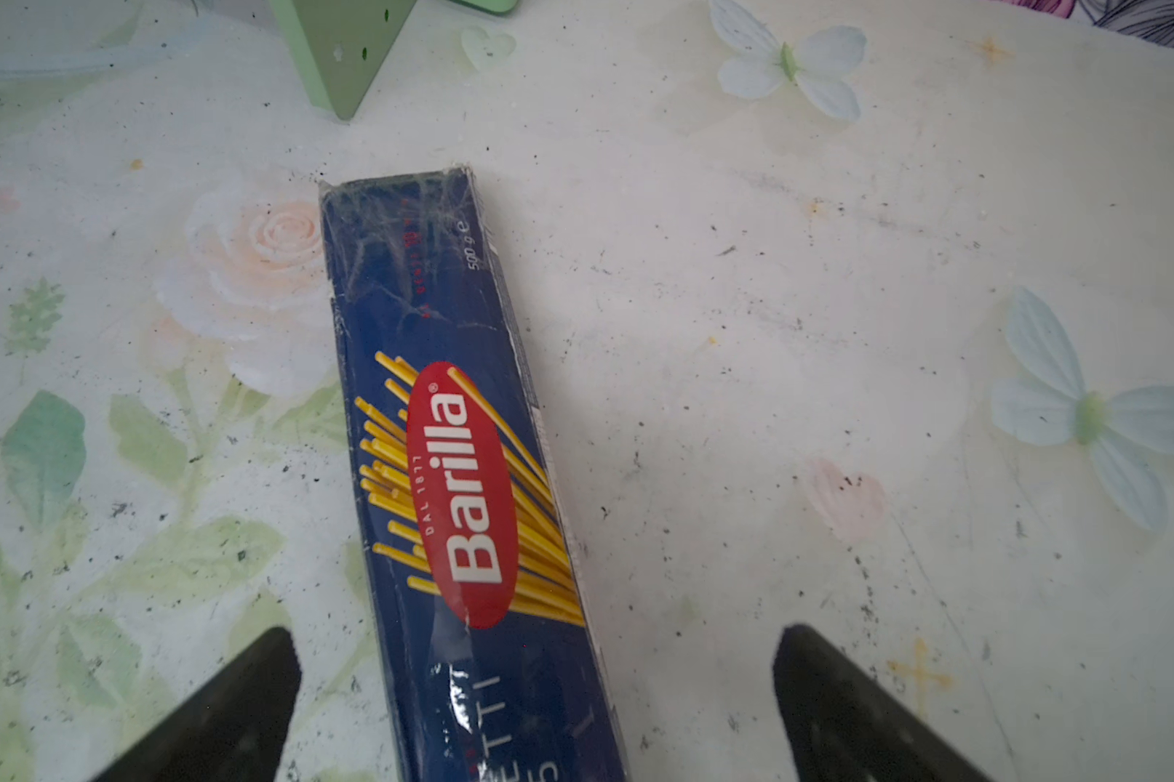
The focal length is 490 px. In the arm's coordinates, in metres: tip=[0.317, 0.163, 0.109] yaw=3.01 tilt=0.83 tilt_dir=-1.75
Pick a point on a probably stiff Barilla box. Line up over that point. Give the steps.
Probably stiff Barilla box: pixel (500, 704)
Where the gripper would land: (521, 621)
Offset right in the image ≈ -0.006 m
Offset up in the image ≈ -0.021 m
Image right, in the arm's axes = (cos(yaw), sin(yaw)) = (cos(3.01), sin(3.01)) = (-0.991, 0.131)
Image up, in the arm's axes = (-sin(yaw), cos(yaw)) = (-0.131, -0.991)
Move = offset right × image right + offset up × image up = -0.006 × (-0.991, 0.131) + (-0.021) × (-0.131, -0.991) = (0.009, 0.020) m
Target = tip + move = (0.317, 0.163) + (0.009, 0.020) = (0.326, 0.183) m
Distance to move = √(0.009² + 0.020²) = 0.022 m
Lined up before moving (within 0.02 m)? 0.022 ≥ 0.02, so no
